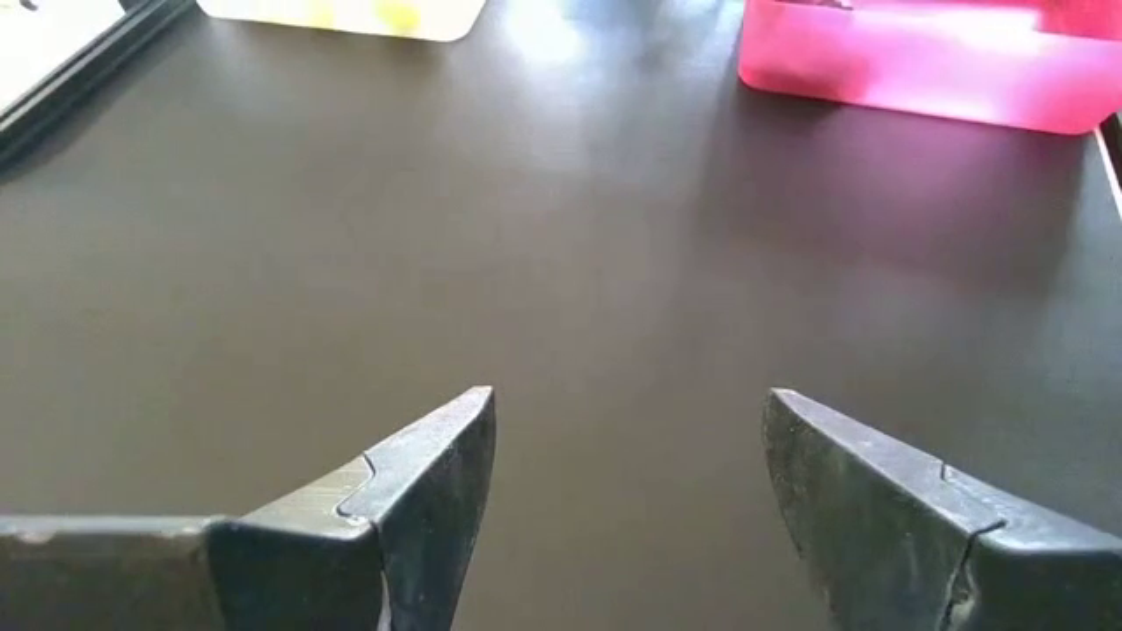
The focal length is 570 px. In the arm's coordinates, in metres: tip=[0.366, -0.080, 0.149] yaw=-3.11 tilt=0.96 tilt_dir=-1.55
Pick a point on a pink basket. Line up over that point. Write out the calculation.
Pink basket: at (1003, 62)
Spot straight below the gripper: (587, 585)
Gap right in the image ≈ 0.261 m
Gap up in the image ≈ 0.282 m
Image right, in the arm's axes = (cos(yaw), sin(yaw)) = (cos(-3.11), sin(-3.11)) = (-1.000, -0.032)
Image up, in the arm's axes = (-sin(yaw), cos(yaw)) = (0.032, -1.000)
Move = gap right × image right + gap up × image up = 0.261 × (-1.000, -0.032) + 0.282 × (0.032, -1.000) = (-0.252, -0.290) m
Goal = tip + move = (0.366, -0.080) + (-0.252, -0.290) = (0.114, -0.370) m
Distance to move = √((-0.252)² + (-0.290)²) = 0.384 m
Lined up before the move (within 0.02 m)? 0.384 ≥ 0.02, so no
